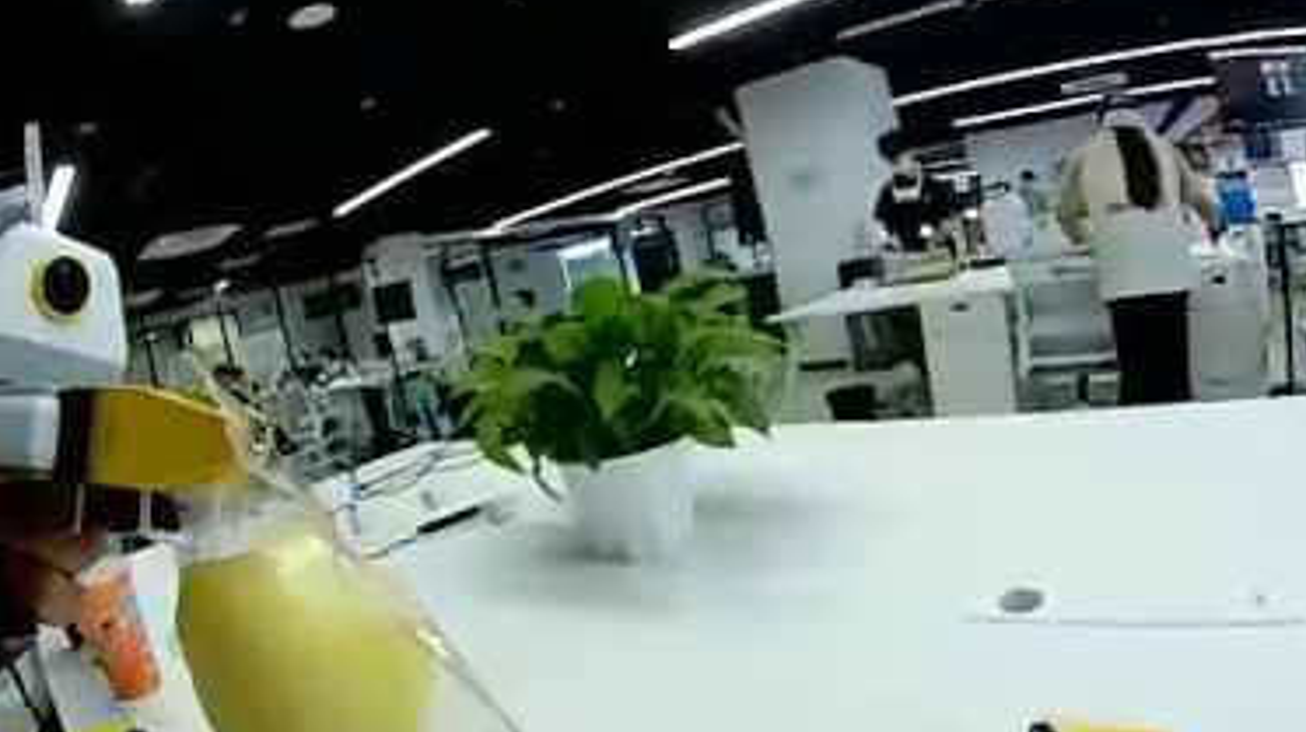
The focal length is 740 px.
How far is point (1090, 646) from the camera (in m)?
0.43
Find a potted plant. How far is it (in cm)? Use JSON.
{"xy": [628, 376], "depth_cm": 77.2}
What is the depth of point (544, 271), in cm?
606.2
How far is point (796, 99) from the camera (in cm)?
521.2
